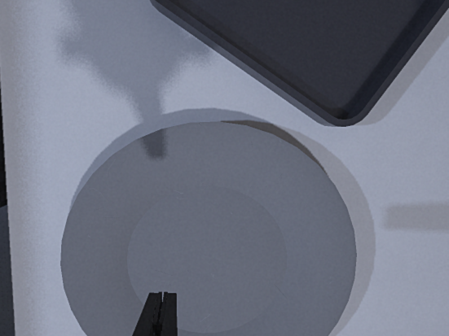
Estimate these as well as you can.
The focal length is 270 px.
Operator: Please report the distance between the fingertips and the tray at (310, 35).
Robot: around 194 mm
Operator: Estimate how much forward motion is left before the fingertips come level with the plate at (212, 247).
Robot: around 104 mm
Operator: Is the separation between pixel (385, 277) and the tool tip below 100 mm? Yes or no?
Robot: no
